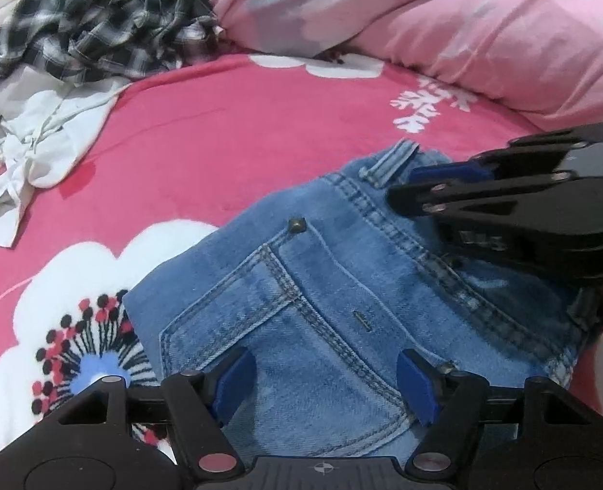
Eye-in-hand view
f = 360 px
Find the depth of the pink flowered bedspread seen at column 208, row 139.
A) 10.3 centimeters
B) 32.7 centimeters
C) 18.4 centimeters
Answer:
B
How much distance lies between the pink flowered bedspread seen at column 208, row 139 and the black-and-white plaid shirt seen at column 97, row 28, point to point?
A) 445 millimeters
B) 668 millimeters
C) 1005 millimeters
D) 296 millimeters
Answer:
D
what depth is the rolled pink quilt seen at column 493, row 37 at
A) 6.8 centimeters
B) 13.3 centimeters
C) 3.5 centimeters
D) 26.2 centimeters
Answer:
D
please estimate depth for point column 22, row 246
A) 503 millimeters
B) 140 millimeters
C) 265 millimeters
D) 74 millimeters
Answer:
C
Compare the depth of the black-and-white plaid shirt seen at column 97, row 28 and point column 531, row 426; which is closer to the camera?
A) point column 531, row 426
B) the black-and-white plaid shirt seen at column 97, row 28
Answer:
A
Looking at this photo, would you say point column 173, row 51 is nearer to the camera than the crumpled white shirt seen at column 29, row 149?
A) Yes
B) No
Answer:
B
